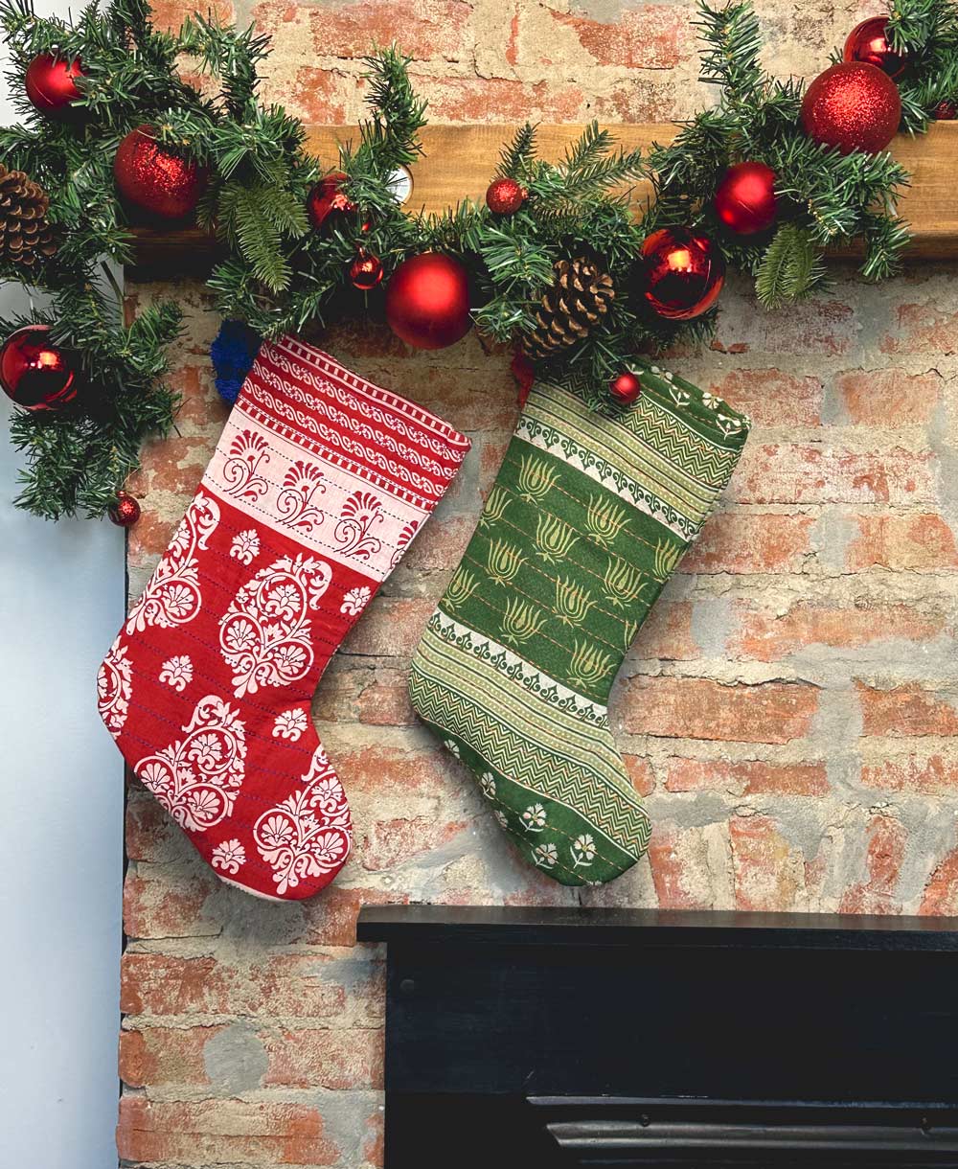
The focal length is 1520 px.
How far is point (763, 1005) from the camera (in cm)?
134.0
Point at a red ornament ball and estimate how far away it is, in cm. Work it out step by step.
Location: (429, 301)
Edges: (429, 251), (429, 349)
Span in the image = 349 - 251 = 98 px
True span ≈ 8.3 cm
Distance from the camera = focal length × true span / span in the image = 1520 × 8.3 / 98 = 128.7 cm
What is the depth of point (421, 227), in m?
1.298
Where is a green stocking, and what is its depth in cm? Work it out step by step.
Location: (568, 608)
Edges: (515, 843), (645, 370)
Span in the image = √((645 - 515)² + (843 - 370)²) = 491 px
True span ≈ 43.3 cm
Distance from the camera = focal length × true span / span in the image = 1520 × 43.3 / 491 = 134.0 cm
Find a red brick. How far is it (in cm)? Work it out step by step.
Location: (830, 629)
Edges: (734, 638), (942, 620)
Span in the image = √((942 - 734)² + (638 - 620)²) = 209 px
True span ≈ 19.5 cm
Distance from the camera = focal length × true span / span in the image = 1520 × 19.5 / 209 = 141.8 cm
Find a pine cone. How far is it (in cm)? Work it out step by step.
Location: (569, 308)
Edges: (532, 357), (597, 267)
Span in the image = √((597 - 532)² + (357 - 267)²) = 111 px
True span ≈ 9.4 cm
Distance from the camera = focal length × true span / span in the image = 1520 × 9.4 / 111 = 128.7 cm
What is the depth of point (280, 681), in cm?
134.6
